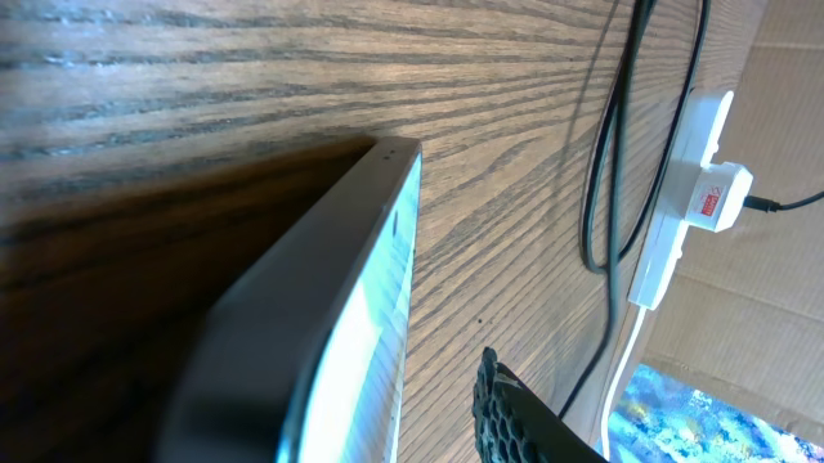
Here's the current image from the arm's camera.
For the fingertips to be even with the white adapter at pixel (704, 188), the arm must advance 10 in.
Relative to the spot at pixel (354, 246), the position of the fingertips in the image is lower.
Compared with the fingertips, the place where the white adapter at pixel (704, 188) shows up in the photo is higher.
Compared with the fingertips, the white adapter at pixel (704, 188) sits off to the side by 9 in to the right.
